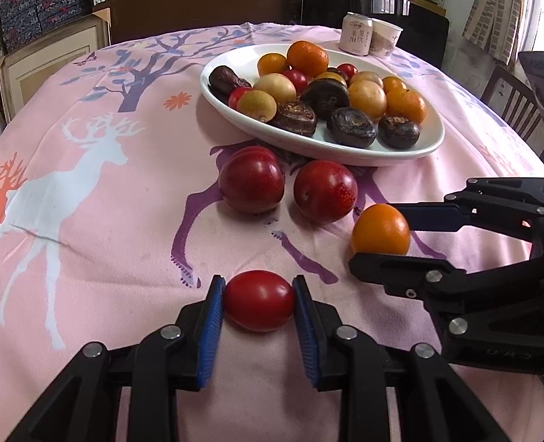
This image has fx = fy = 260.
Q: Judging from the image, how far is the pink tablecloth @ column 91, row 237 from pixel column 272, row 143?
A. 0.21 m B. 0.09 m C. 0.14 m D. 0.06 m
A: C. 0.14 m
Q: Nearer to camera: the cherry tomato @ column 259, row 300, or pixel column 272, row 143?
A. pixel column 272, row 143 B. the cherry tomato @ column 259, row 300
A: B. the cherry tomato @ column 259, row 300
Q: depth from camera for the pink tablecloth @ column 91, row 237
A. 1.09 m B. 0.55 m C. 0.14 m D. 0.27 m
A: C. 0.14 m
